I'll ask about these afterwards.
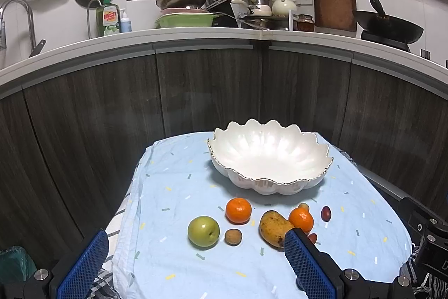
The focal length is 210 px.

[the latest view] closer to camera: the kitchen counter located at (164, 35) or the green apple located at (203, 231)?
the green apple
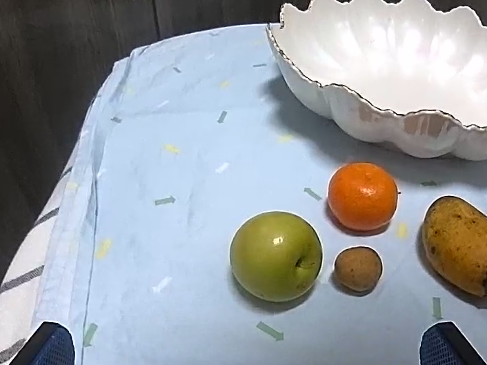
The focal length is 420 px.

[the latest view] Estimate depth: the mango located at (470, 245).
21.0 centimetres
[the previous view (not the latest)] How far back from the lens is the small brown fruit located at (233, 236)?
31.2 centimetres
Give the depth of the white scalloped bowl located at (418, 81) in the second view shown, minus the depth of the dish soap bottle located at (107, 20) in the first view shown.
-34.8 centimetres
